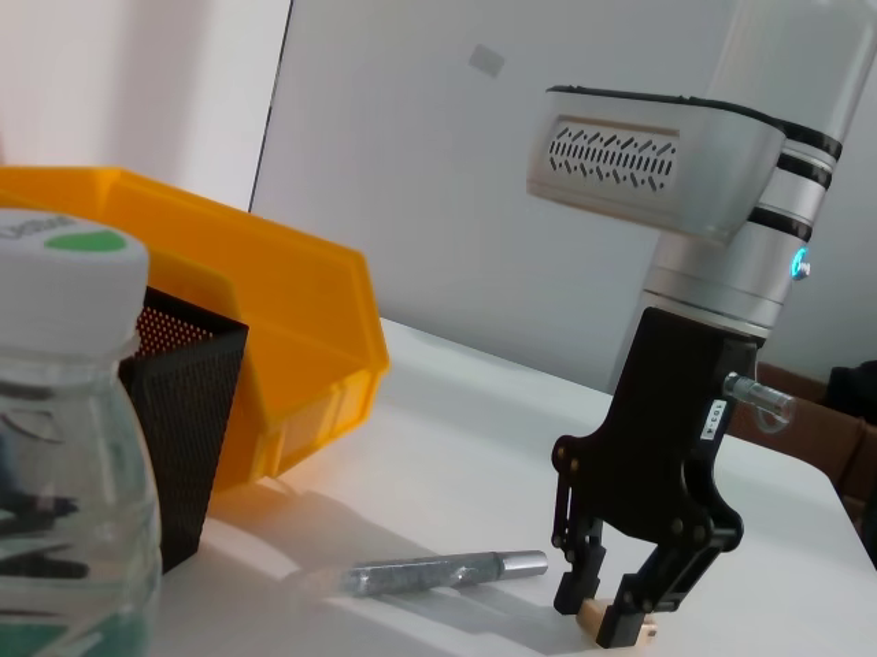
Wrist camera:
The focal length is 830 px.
The art knife at (446, 570) measures 1.5 cm across.
The bottle at (69, 453) and the small tan eraser at (596, 617) differ in depth, and the closer of them is the bottle.
The depth of the art knife at (446, 570) is 40.0 cm.
